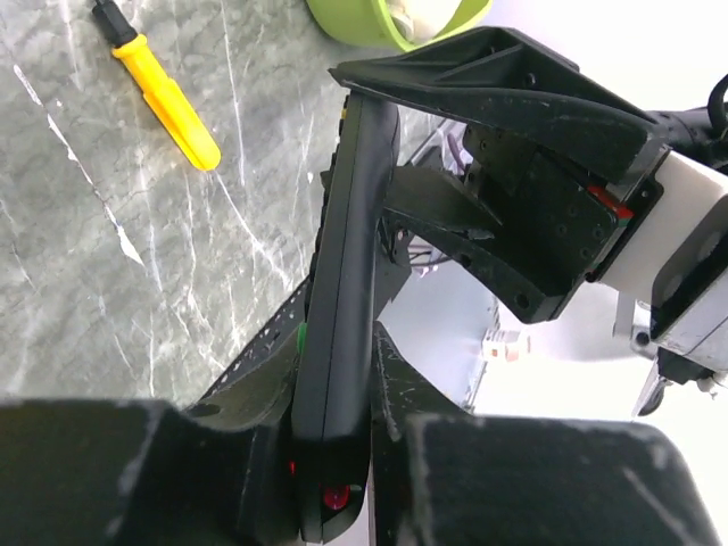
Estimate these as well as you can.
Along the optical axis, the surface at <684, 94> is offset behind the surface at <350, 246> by 507 millimeters.
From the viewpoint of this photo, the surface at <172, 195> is 274 millimeters away.
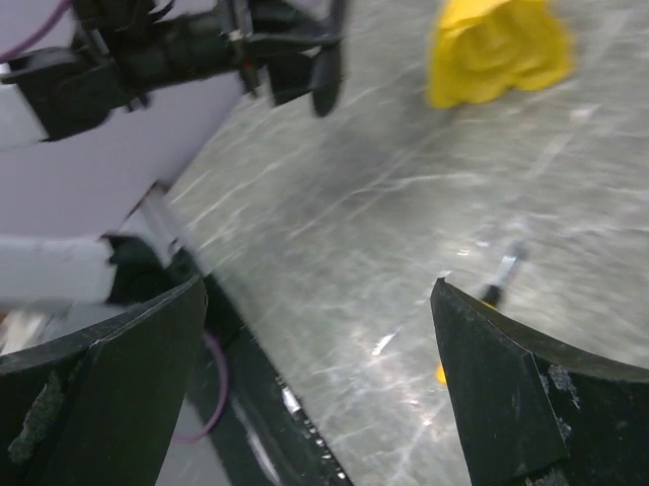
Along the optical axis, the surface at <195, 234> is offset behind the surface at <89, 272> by 221 millimeters.
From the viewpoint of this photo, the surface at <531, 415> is 75 millimeters away.
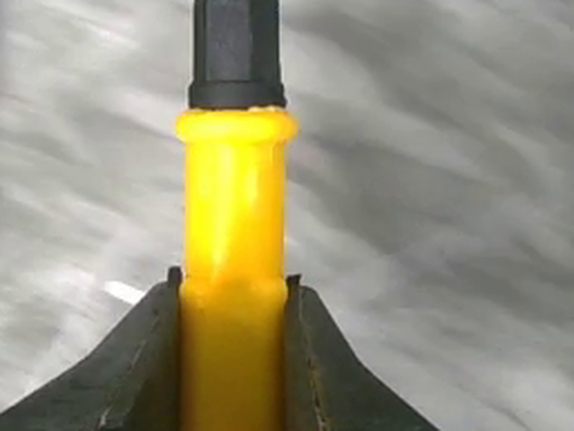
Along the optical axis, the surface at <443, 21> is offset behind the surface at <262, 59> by 41 millimeters.
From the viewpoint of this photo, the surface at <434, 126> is 186 millimeters away.
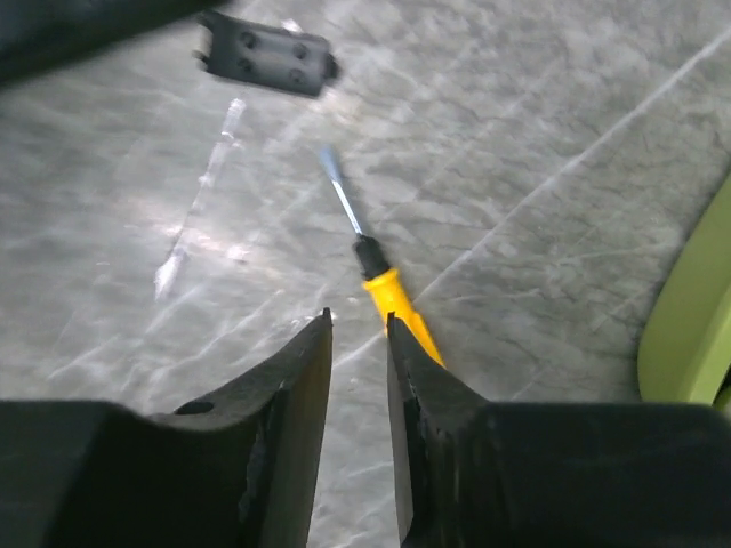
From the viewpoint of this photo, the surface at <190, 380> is 245 millimeters away.
